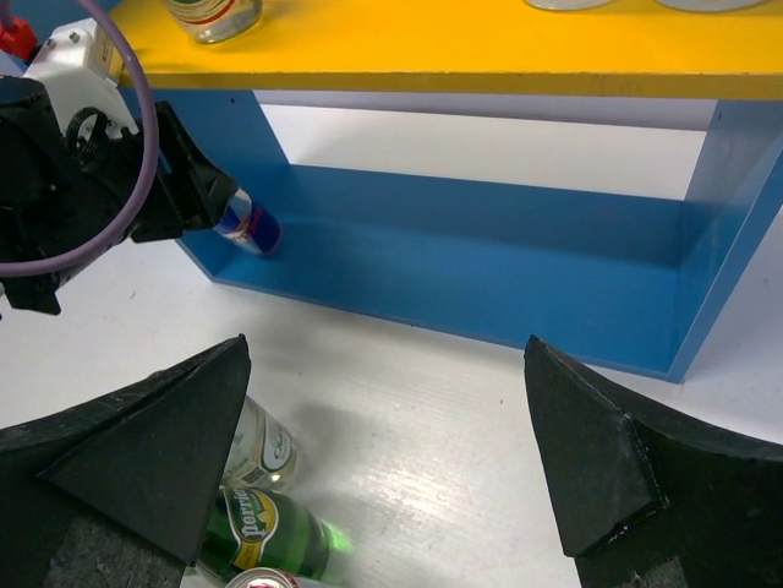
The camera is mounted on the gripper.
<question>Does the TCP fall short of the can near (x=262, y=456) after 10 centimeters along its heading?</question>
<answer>No</answer>
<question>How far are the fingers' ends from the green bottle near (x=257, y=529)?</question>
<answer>I estimate 8.1 inches.</answer>
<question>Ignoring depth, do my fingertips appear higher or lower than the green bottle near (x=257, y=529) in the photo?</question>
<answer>The fingertips are higher in the photo.</answer>
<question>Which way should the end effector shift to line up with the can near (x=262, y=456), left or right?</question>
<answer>I'd say left.</answer>
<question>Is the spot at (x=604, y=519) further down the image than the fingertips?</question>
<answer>Yes.</answer>
